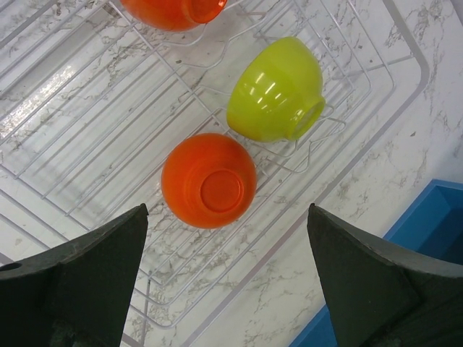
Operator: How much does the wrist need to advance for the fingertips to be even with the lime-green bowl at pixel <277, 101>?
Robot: 13.1 cm
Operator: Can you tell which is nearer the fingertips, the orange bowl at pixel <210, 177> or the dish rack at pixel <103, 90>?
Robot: the orange bowl
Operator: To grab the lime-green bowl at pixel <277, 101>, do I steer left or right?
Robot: right
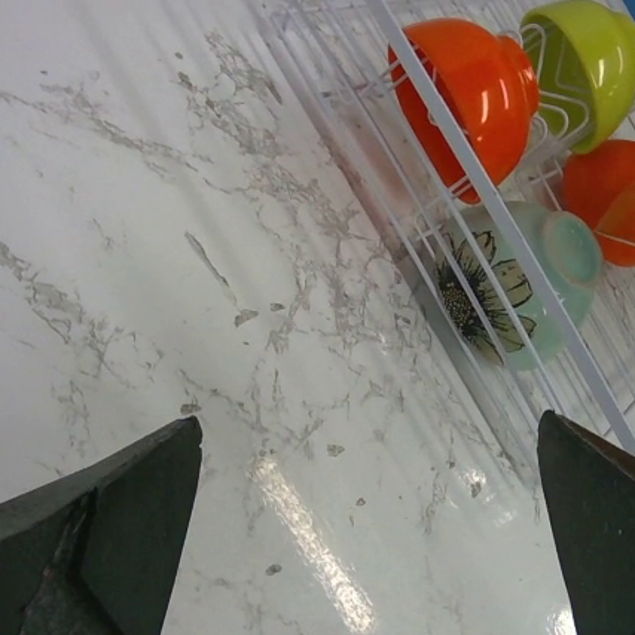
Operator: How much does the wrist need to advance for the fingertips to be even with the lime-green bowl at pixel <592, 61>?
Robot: 32.0 cm
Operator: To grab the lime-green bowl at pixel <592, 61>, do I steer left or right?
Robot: right
